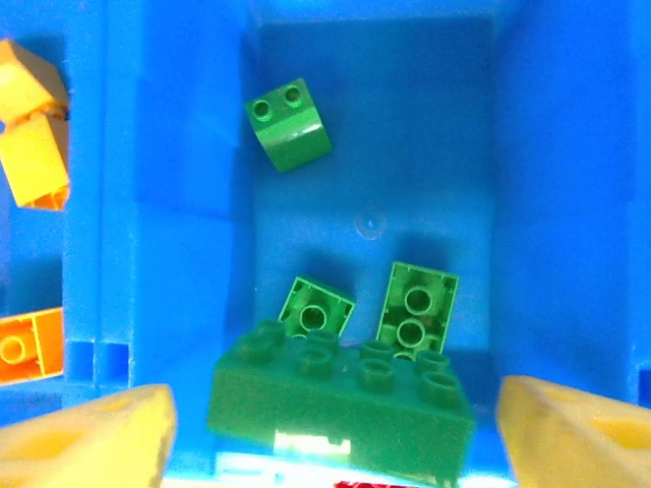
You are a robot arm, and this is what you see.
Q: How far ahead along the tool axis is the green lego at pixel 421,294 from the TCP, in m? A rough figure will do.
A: The green lego at pixel 421,294 is 0.09 m ahead.
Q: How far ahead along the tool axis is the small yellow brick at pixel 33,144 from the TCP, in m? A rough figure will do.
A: The small yellow brick at pixel 33,144 is 0.13 m ahead.
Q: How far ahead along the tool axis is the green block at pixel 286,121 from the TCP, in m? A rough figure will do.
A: The green block at pixel 286,121 is 0.12 m ahead.
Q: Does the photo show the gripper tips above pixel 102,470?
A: Yes.
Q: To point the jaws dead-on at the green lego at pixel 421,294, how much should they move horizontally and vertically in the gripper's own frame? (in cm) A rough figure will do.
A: Aligning the claw with the green lego at pixel 421,294 in the tool frame takes 4 cm right and 3 cm down.
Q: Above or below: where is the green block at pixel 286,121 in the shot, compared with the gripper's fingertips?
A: In the shot, the green block at pixel 286,121 is above the gripper's fingertips.
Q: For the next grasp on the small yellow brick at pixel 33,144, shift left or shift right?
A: My answer: left.
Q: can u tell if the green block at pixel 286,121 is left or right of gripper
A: Hmm, left.
